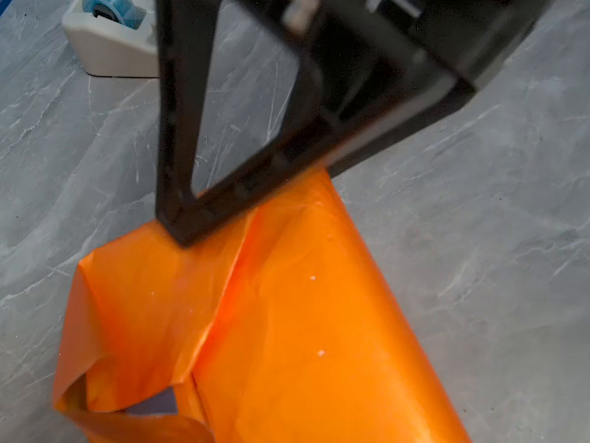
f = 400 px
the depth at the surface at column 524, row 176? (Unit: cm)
26.8
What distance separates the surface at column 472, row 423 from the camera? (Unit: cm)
20.9
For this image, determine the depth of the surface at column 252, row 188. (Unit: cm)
10.3
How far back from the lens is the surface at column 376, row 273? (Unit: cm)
12.8
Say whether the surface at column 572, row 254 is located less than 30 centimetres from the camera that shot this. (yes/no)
Yes.
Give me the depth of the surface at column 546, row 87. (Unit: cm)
29.5
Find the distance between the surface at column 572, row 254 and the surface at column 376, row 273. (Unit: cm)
16.5
